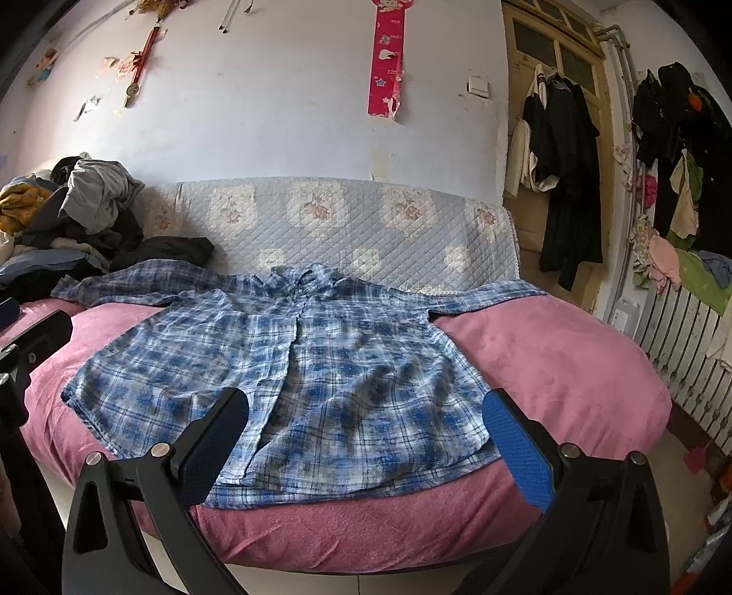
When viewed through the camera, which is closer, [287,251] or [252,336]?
[252,336]

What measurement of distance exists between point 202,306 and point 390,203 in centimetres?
63.3

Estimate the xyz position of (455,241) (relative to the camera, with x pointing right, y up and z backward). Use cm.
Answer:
(29.4, 21.9, -88.1)

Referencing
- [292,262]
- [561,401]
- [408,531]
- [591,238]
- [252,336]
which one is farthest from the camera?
[591,238]

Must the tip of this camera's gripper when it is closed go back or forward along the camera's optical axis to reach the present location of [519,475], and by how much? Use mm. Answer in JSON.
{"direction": "back", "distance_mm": 56}

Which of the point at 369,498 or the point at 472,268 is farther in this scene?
the point at 472,268

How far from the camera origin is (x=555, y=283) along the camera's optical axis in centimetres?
120.1

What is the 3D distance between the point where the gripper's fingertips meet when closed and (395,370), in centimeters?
25.6

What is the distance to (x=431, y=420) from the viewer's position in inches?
11.01

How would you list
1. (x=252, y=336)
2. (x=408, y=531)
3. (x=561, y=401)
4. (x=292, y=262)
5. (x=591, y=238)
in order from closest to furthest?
(x=408, y=531) → (x=561, y=401) → (x=252, y=336) → (x=292, y=262) → (x=591, y=238)

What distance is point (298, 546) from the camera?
171 mm

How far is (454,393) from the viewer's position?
0.336 metres

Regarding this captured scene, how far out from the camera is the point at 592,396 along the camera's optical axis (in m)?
0.290

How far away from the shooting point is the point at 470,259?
2.887 ft

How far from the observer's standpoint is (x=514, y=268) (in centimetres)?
89.3

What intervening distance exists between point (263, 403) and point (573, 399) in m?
0.397

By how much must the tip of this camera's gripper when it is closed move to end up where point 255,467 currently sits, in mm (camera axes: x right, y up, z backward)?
(-92, -95, -65)

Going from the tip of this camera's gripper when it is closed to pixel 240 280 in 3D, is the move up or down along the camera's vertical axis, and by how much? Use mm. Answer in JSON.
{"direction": "up", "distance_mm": 114}

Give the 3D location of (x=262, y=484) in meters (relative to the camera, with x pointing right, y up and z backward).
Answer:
(-0.085, -0.145, -0.189)

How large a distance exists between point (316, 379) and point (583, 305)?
161.3 cm

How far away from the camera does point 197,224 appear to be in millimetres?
800

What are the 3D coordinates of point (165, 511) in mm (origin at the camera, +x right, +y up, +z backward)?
(-44, -45, -38)

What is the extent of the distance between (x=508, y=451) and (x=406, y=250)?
81.8 cm

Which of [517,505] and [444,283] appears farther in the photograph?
[444,283]

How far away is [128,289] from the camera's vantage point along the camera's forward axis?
1.743ft

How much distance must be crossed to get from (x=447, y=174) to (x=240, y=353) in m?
0.905

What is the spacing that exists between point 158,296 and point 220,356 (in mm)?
344
